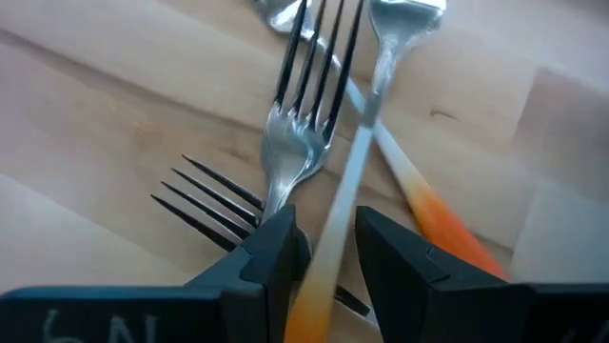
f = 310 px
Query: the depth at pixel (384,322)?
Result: 8.3 cm.
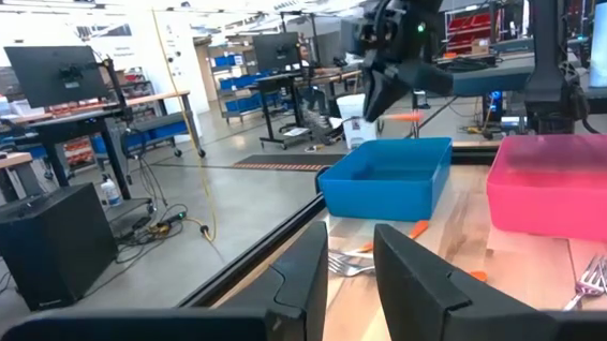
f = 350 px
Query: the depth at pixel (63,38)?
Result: 479.4 cm.
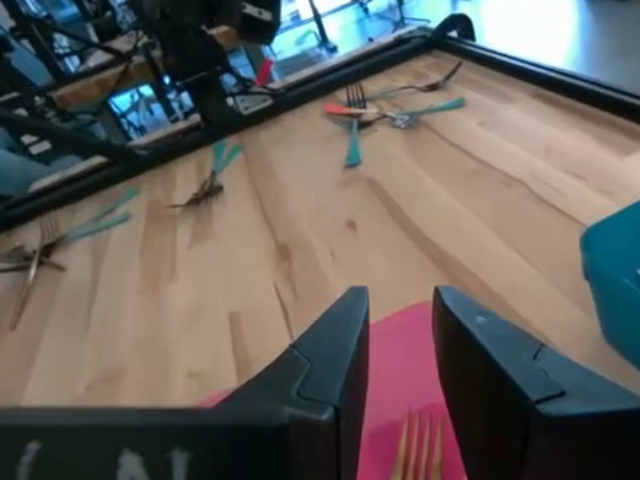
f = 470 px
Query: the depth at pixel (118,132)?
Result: 173.2 cm.
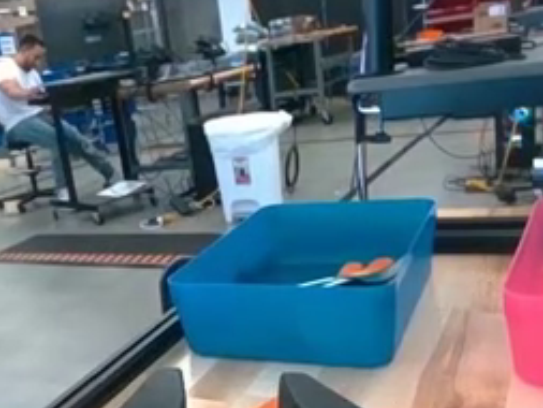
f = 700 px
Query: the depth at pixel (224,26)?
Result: 575.9 cm.
